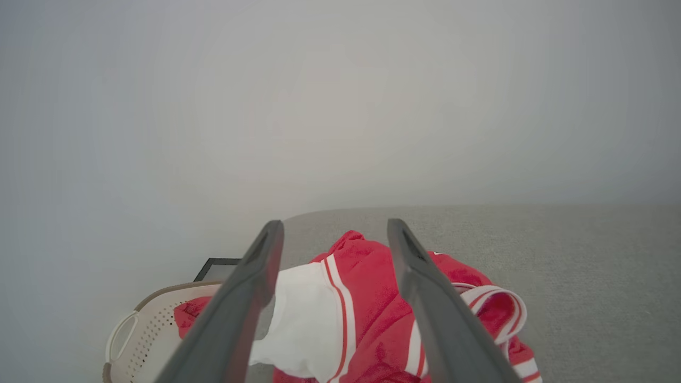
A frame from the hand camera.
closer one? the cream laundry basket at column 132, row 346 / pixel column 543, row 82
Pixel column 543, row 82.
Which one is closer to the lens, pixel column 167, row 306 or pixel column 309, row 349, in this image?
Pixel column 309, row 349.
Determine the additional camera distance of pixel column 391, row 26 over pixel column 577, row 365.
20.6 centimeters.
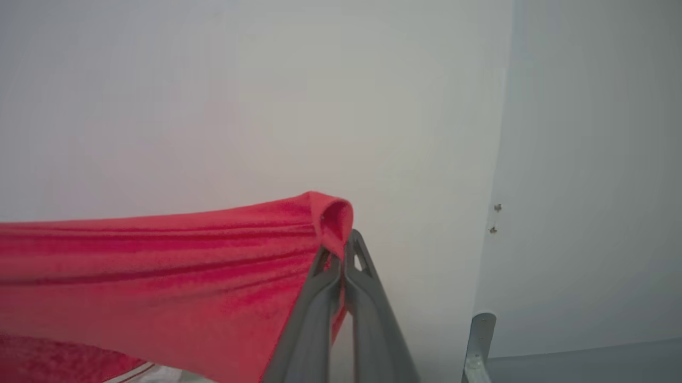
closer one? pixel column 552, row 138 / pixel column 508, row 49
Pixel column 508, row 49.
